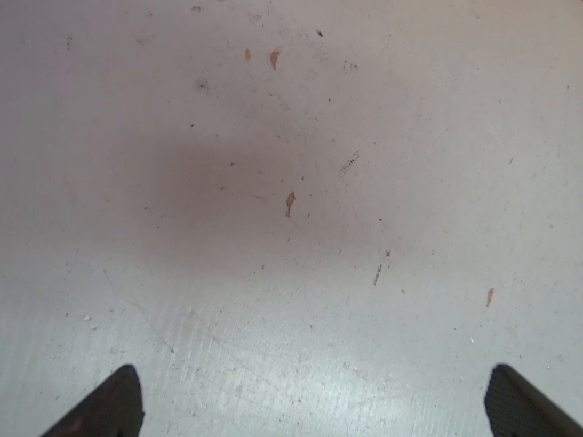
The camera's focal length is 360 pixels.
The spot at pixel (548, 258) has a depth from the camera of 202mm.
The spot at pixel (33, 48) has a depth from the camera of 145mm.
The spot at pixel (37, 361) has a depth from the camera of 155mm.
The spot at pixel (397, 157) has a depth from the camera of 179mm.
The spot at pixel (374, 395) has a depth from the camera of 186mm.
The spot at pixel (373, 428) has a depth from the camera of 187mm.
